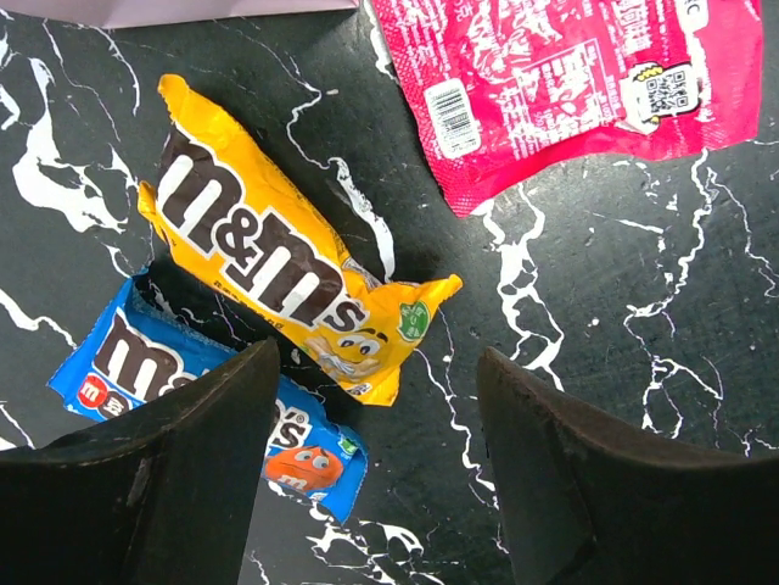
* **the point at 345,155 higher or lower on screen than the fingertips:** Higher.
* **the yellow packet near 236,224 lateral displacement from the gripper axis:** 4 centimetres to the left.
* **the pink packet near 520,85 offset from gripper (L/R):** 4 centimetres to the right.
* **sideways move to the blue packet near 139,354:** 8 centimetres to the left.
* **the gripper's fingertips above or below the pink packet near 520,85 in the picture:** Below.
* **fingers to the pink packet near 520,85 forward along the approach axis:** 6 centimetres.
